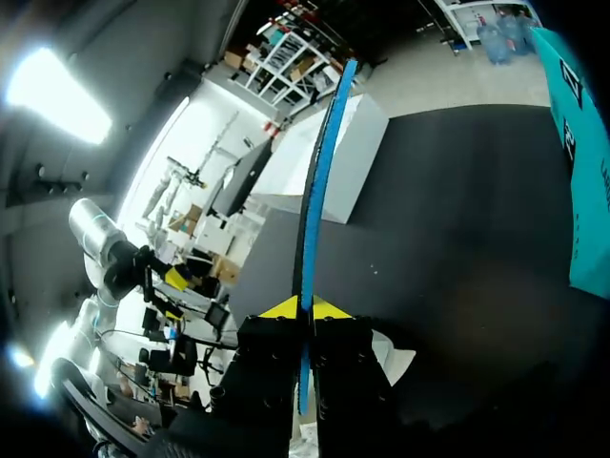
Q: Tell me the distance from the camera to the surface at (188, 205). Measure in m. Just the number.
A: 3.76
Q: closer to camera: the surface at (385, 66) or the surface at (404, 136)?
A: surface at (404, 136)
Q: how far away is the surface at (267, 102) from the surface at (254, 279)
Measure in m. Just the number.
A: 4.79
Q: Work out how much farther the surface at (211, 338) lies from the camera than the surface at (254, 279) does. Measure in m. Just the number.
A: 1.20
